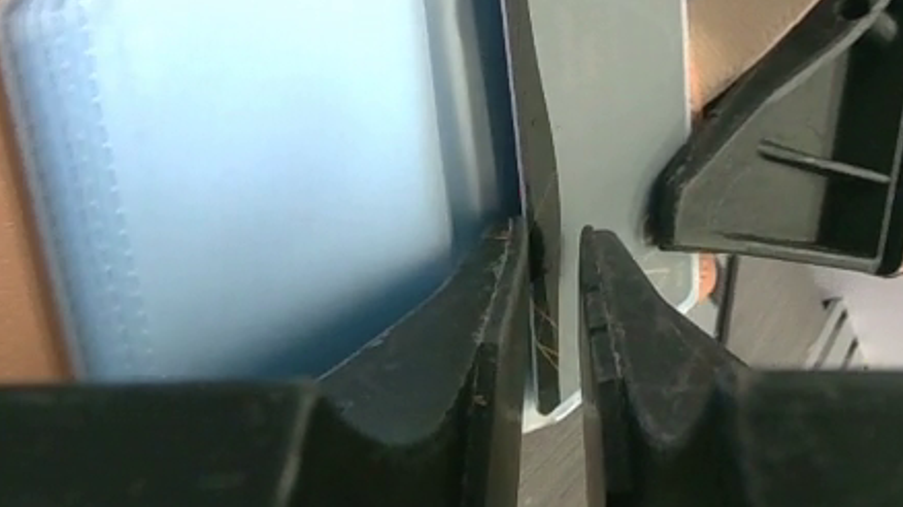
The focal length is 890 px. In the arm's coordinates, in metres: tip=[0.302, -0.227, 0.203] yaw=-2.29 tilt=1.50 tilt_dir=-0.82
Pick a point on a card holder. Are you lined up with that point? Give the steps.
Card holder: at (217, 77)
Where the gripper would land if lowered straight down: (8, 417)
Gap right in the image: about -0.063 m, after correcting for the viewing angle (in raw pixels, the point is right of the landing spot)
Gap up in the image: about -0.004 m
Image right, in the arm's axes = (cos(yaw), sin(yaw)) = (cos(-2.29), sin(-2.29)) = (-0.659, -0.752)
Image up, in the arm's axes = (-sin(yaw), cos(yaw)) = (0.752, -0.659)
Move = gap right * image right + gap up * image up = -0.063 * (-0.659, -0.752) + (-0.004) * (0.752, -0.659) = (0.039, 0.050) m
Target = tip + move = (0.302, -0.227) + (0.039, 0.050) = (0.341, -0.177) m
Length of the move = sqrt(0.039^2 + 0.050^2) = 0.063 m
Lined up (within 0.02 m)? 0.063 >= 0.02, so no
